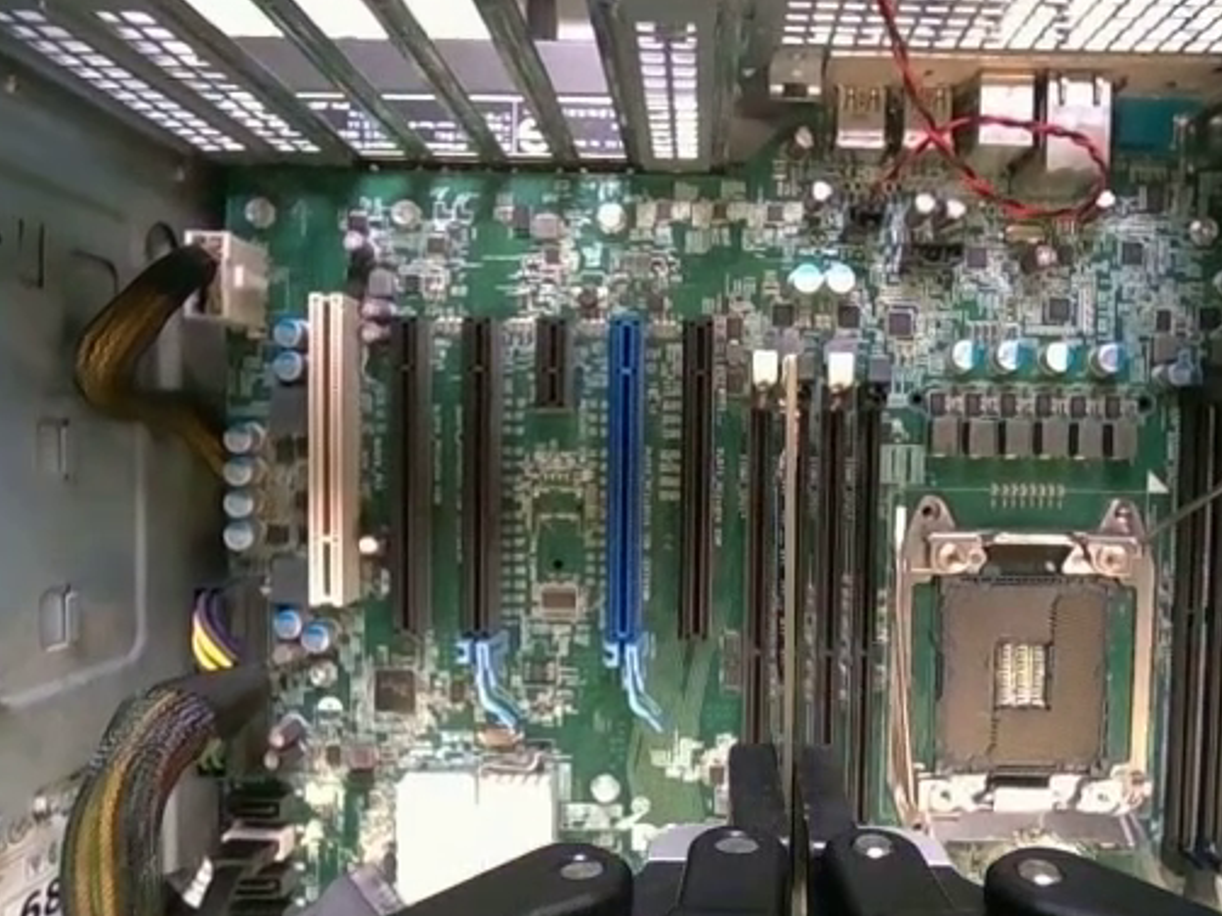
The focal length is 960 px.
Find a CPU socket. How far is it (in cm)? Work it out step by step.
Pixel: (1024, 664)
Endpoints: (1021, 831), (1028, 532)
Apparent span = sqrt((1028 - 1021)^2 + (831 - 532)^2) = 299 px
Physical span: about 8.6 cm
Distance from the camera = focal length * physical span / apparent span = 960 * 8.6 / 299 = 27.6 cm
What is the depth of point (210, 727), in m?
0.203
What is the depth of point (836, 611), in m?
0.273
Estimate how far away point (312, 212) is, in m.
0.267
